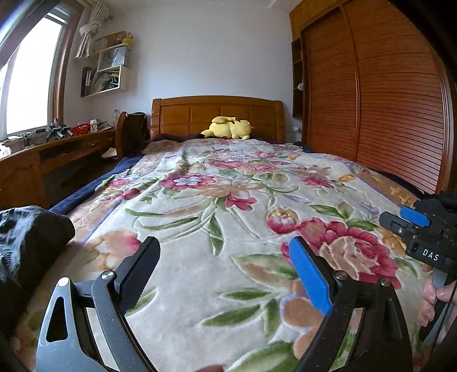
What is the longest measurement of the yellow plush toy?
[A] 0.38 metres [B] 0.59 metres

A

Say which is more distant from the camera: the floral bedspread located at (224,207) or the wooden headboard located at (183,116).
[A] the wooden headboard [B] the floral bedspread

A

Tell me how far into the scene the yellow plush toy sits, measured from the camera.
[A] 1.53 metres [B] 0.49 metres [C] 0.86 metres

A

